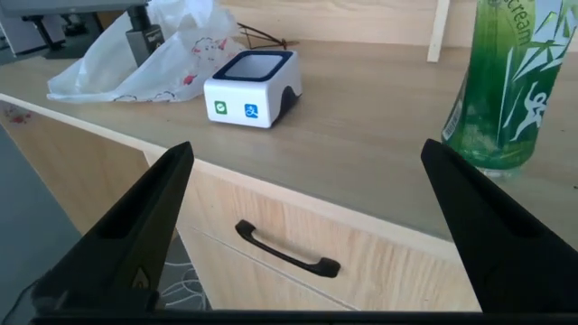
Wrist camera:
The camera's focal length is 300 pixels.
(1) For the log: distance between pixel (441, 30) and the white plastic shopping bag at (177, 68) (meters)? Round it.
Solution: 0.43
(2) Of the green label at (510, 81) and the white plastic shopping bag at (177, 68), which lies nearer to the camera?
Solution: green label
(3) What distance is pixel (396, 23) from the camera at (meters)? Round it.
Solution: 0.59
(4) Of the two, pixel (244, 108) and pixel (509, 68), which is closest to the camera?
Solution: pixel (509, 68)
